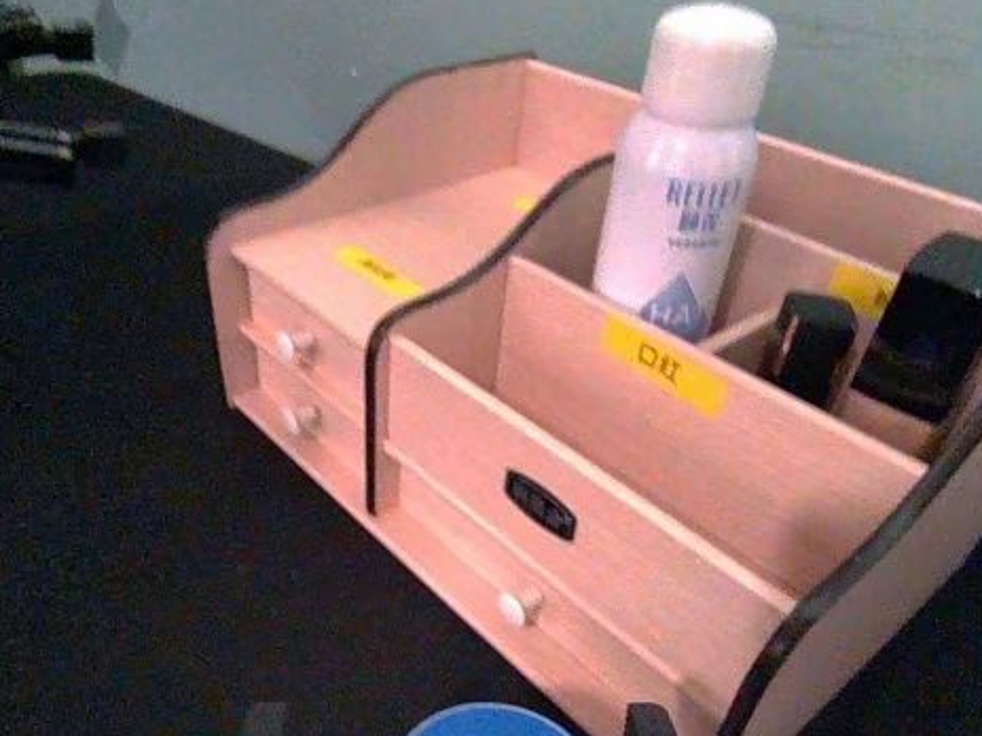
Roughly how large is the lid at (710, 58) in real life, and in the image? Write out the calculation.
True size ~ 3.5 cm
Edges: (698, 126), (721, 4)
Size in pixels = sqrt((721 - 698)**2 + (126 - 4)**2) = 124 px
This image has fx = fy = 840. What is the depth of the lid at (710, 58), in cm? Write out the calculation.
Depth = focal length * true size / size in pixels = 840 * 3.5 / 124 = 23.7 cm
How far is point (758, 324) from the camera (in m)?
0.288
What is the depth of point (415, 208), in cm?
39.8
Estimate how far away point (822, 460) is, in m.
0.240
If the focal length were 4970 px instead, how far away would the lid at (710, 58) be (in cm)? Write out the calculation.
Depth = focal length * true size / size in pixels = 4970 * 3.5 / 124 = 140.3 cm
